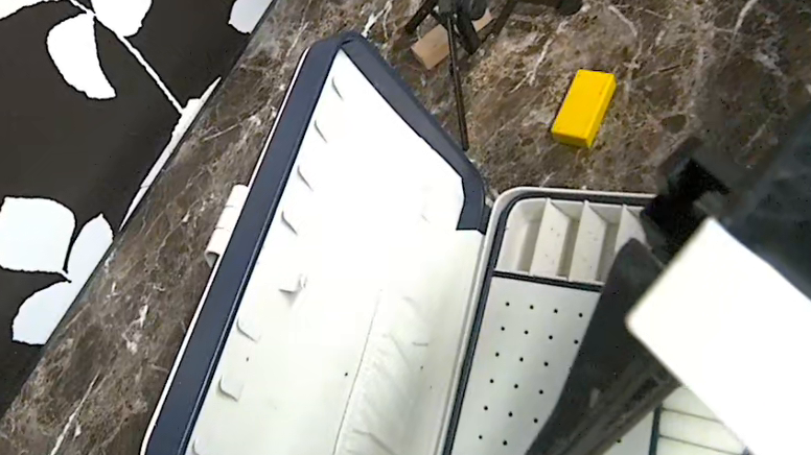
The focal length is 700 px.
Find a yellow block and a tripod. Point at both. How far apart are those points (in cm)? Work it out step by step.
Yellow block: pixel (581, 111), depth ≈ 54.8 cm
Tripod: pixel (456, 2), depth ≈ 56.6 cm
Gap in the image plane ≈ 12.6 cm
Depth gap = 56.6 − 54.8 = 1.8 cm
Distance = √(gap in the image plane² + depth gap²) = √(12.6² + 1.8²) = 12.7 cm
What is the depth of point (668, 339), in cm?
10.4
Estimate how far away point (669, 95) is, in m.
0.537
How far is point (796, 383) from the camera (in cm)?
9.1
